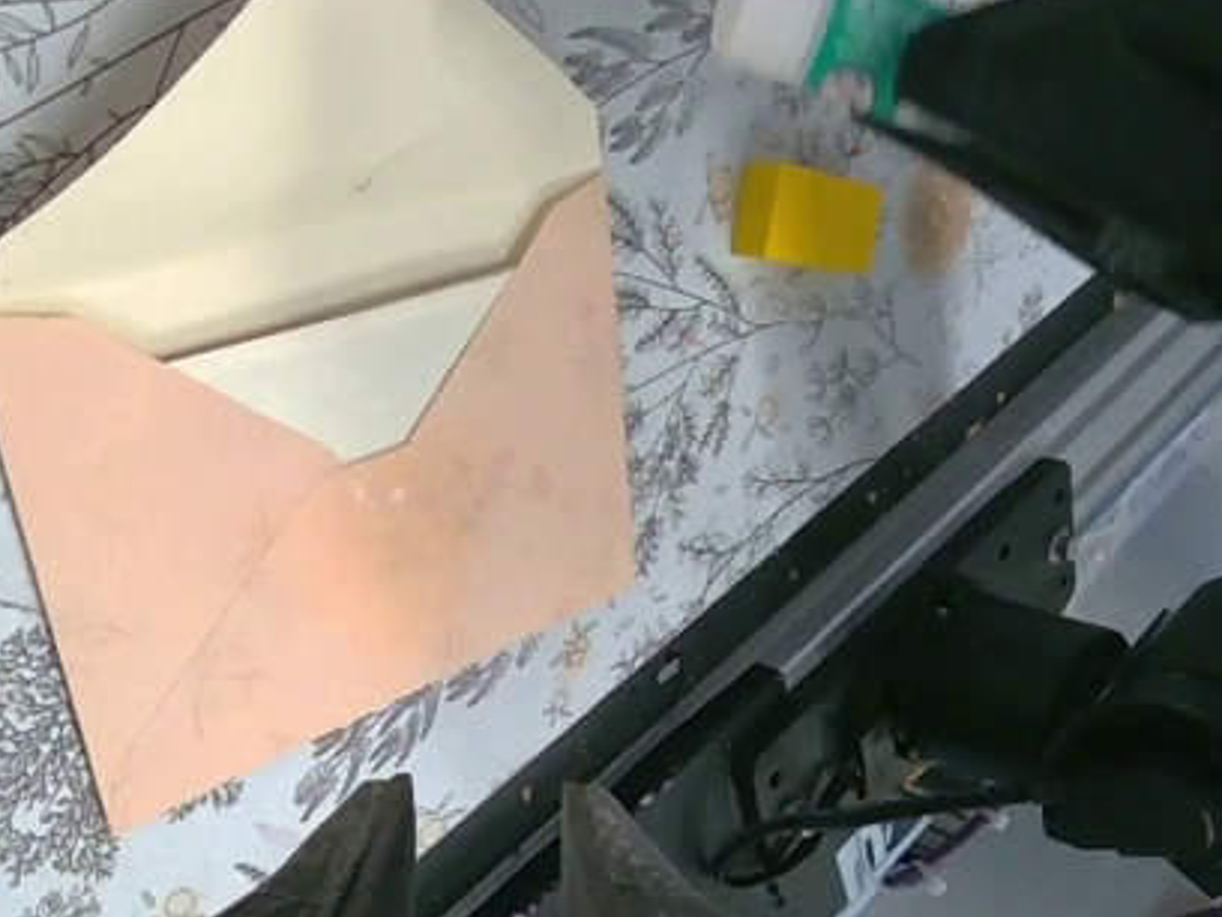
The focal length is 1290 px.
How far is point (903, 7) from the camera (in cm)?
20.8
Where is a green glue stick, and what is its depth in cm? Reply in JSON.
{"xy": [813, 25], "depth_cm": 20.7}
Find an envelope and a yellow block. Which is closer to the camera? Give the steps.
Envelope: pixel (292, 319), depth ≈ 27.5 cm
Yellow block: pixel (813, 214), depth ≈ 35.7 cm
Comparison: 27.5 < 35.7
Answer: envelope
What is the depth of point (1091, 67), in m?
0.206
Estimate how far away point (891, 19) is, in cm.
20.8
